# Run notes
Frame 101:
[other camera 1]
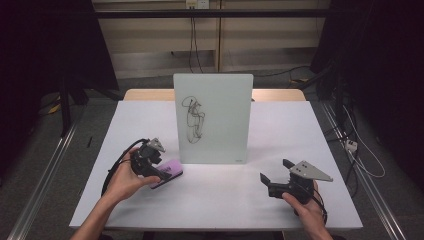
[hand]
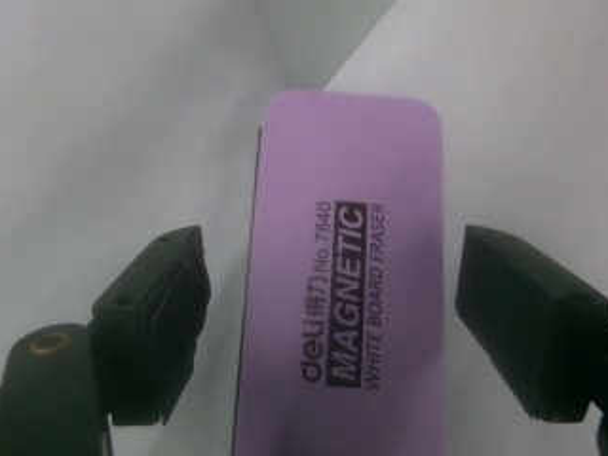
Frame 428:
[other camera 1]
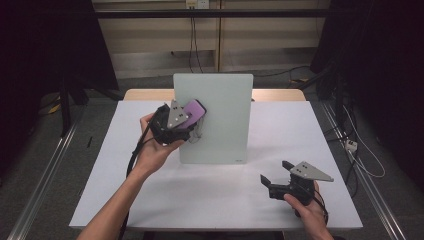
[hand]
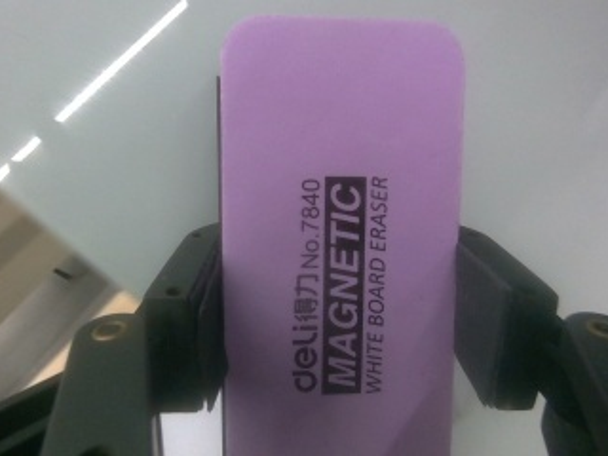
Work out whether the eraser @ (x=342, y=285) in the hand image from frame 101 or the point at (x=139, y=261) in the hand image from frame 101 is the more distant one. The eraser @ (x=342, y=285) in the hand image from frame 101
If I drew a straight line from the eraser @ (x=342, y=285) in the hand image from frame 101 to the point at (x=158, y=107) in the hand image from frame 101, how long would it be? 9.1 centimeters
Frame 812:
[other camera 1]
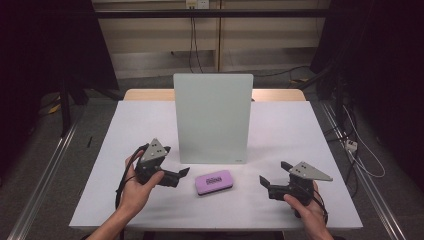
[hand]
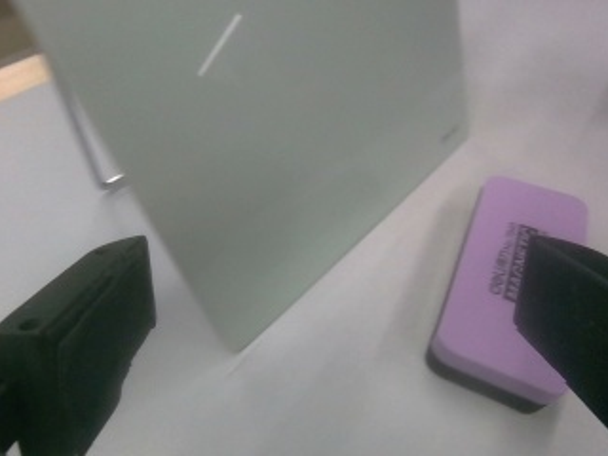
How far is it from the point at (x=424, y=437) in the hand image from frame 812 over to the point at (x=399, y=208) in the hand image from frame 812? 12.6 centimeters
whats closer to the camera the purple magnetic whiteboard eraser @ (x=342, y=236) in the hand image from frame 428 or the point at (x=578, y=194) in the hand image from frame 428 The purple magnetic whiteboard eraser @ (x=342, y=236) in the hand image from frame 428
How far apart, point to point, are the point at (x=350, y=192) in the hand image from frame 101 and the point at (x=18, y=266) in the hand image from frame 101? 10.8 centimeters
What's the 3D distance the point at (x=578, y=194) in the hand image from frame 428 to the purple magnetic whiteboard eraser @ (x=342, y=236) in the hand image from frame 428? 14.7 centimeters
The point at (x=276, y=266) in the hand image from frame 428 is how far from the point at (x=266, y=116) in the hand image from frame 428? 3.0 centimeters
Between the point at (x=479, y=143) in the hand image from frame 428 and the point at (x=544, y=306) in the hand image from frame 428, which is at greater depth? The point at (x=479, y=143) in the hand image from frame 428
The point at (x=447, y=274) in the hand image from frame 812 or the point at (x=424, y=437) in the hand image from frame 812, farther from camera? The point at (x=447, y=274) in the hand image from frame 812
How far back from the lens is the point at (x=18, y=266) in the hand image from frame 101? 12.9 centimeters
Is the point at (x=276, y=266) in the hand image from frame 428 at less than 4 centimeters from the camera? No
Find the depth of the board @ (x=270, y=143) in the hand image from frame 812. 17.1 centimeters
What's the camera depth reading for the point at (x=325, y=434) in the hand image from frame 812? 16.8 centimeters
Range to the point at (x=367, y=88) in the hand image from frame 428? 8.2 centimeters
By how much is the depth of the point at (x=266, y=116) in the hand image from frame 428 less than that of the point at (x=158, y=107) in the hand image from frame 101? 6.2 centimeters
